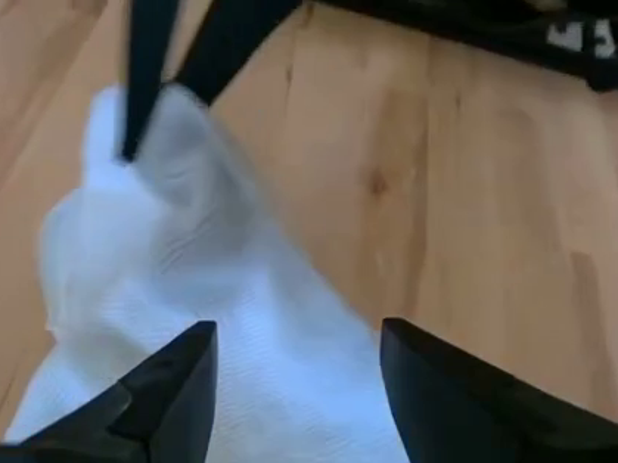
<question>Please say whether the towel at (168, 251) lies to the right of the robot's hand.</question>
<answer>no</answer>
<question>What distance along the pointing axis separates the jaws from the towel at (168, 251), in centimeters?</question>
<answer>Something like 11.8 centimeters.</answer>
